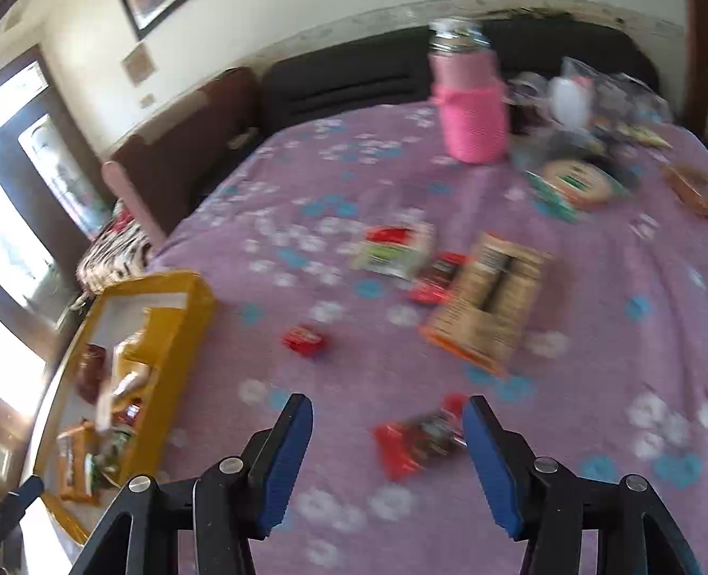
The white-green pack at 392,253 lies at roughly 286mm from the camera.
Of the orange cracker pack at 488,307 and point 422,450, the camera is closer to point 422,450.
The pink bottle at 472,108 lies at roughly 317mm from the camera.
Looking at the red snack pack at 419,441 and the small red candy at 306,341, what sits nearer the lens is the red snack pack.
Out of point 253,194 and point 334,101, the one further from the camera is point 334,101.
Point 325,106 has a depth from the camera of 1389mm.
